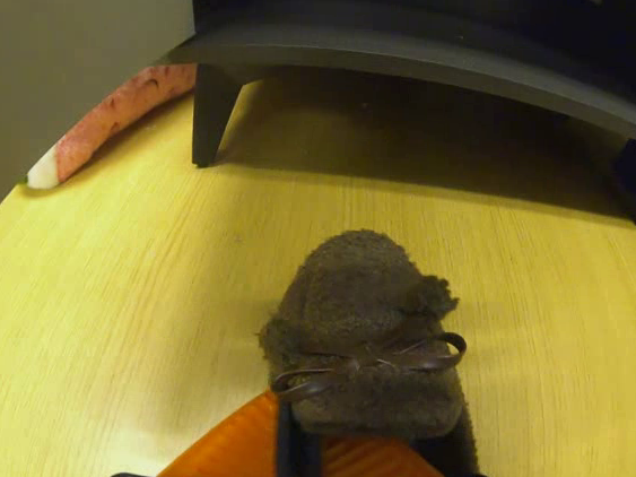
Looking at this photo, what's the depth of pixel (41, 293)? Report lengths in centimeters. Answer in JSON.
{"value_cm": 21.3}

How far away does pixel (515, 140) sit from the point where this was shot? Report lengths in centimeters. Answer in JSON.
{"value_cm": 39.1}

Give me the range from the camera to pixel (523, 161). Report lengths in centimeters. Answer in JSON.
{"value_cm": 35.9}

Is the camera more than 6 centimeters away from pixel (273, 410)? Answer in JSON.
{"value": true}

